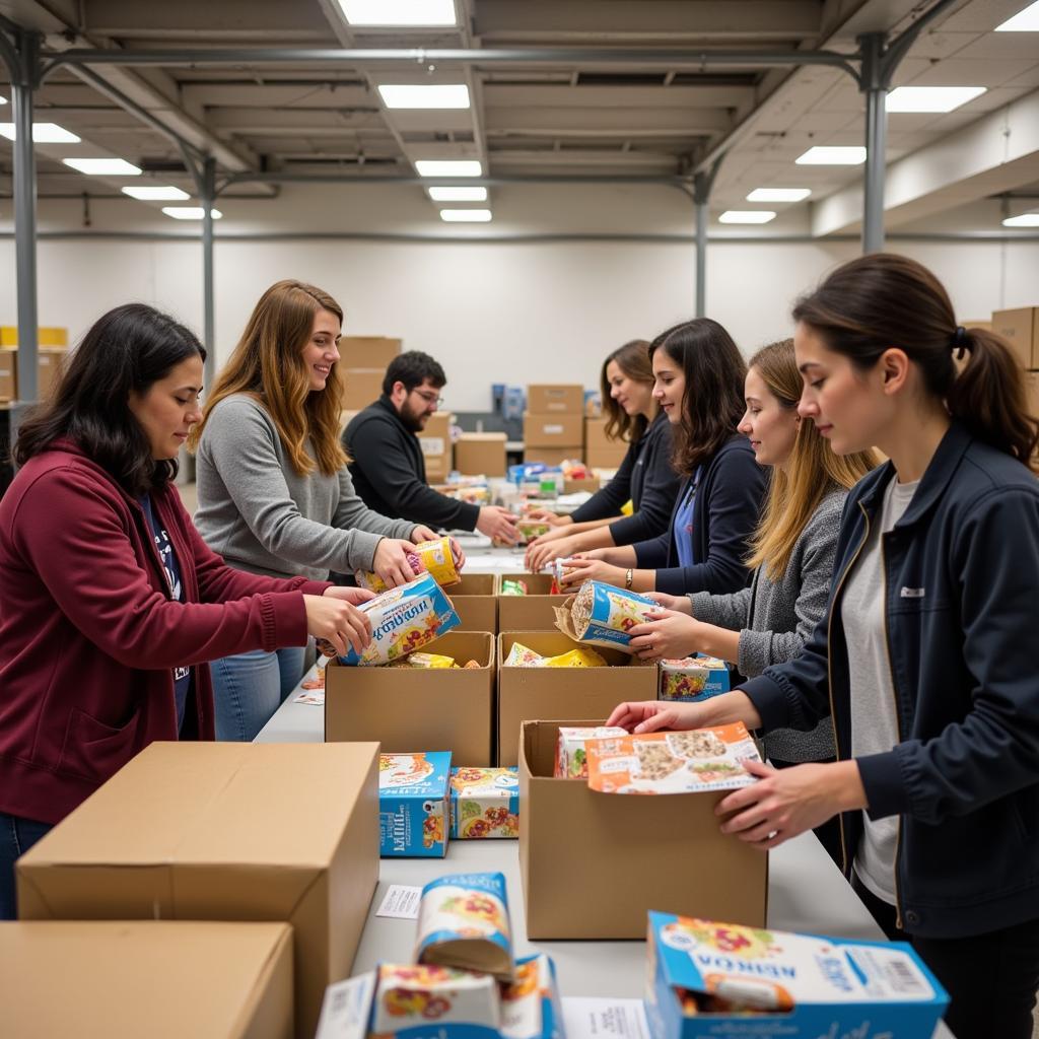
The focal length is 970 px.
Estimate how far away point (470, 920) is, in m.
0.95
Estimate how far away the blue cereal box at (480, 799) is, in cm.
152.5
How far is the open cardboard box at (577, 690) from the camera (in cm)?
165.5
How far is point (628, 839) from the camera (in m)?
1.21
